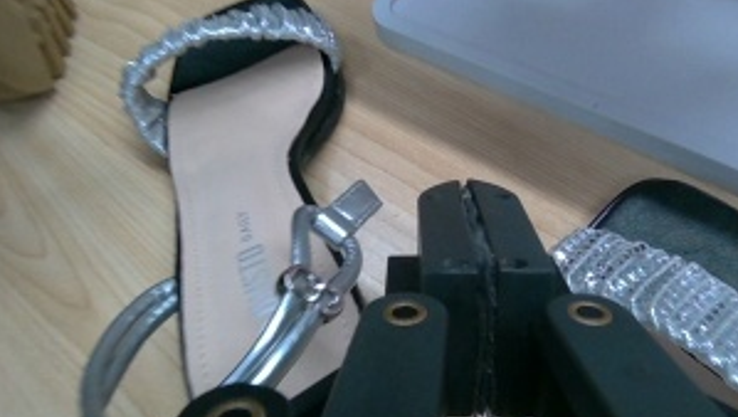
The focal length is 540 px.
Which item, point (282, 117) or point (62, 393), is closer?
point (62, 393)

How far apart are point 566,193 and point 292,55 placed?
14.6cm

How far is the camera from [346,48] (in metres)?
0.285

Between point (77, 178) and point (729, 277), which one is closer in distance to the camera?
point (729, 277)

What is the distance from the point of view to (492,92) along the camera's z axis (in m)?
0.249

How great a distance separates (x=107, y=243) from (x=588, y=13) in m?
0.249

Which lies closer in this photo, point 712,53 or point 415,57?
point 712,53

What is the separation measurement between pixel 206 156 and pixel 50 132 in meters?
0.111

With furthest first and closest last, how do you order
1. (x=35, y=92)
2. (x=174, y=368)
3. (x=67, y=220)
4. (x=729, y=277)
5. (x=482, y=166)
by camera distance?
(x=35, y=92)
(x=67, y=220)
(x=482, y=166)
(x=174, y=368)
(x=729, y=277)

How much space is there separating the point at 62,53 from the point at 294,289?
11.55 inches

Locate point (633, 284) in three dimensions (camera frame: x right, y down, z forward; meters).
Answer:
(0.075, 0.022, 0.147)

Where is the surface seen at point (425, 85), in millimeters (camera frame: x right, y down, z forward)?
(28, -60, 260)

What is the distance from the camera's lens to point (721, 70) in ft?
0.722

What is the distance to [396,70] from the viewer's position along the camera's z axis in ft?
0.883

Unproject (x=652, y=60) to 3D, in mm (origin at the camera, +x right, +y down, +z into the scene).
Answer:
(129, -67, 230)

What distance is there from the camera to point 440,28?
0.874ft

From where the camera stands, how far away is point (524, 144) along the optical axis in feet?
0.756

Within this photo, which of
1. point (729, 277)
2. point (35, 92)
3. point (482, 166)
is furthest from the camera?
point (35, 92)

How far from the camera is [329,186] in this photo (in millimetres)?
239

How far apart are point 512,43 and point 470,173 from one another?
0.243ft

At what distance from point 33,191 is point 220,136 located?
10.2cm

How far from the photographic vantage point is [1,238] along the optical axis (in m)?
0.261

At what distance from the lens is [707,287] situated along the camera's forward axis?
0.462ft
